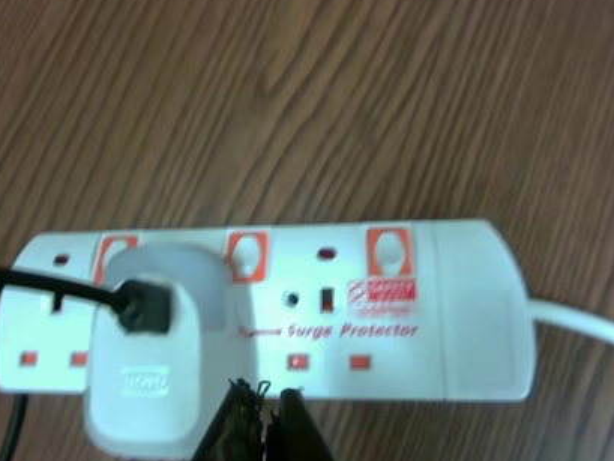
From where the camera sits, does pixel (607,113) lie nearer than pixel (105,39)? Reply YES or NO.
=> YES.
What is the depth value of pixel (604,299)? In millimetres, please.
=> 199 mm.
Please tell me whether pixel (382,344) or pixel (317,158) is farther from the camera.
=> Pixel (317,158).
